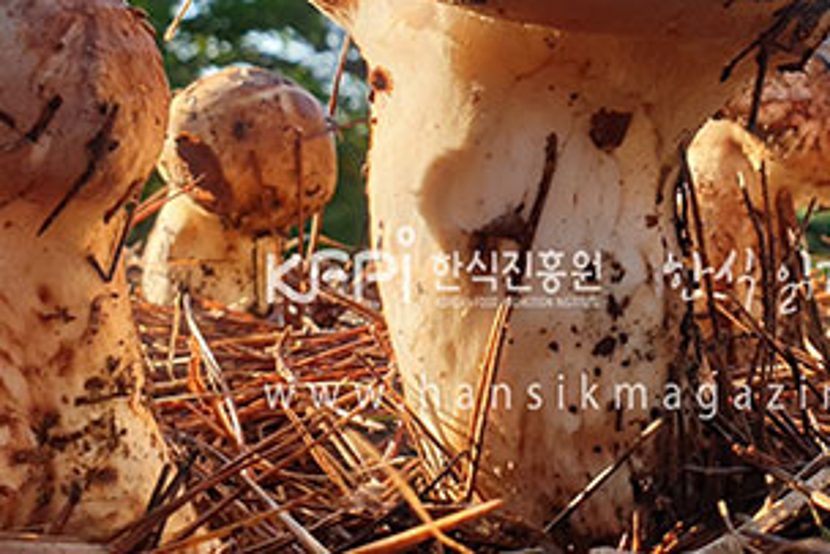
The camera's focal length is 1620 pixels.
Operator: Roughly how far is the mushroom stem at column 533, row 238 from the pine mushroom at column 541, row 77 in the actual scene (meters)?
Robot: 0.024 m.
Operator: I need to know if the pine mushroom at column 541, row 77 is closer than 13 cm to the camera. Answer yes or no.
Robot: No.
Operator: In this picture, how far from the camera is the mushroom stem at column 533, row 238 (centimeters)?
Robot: 24.2 cm.
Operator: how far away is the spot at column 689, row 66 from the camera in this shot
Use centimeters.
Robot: 25.0 cm.
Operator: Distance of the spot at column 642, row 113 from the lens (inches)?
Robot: 9.9 in.
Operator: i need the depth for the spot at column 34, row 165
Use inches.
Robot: 9.3 in.
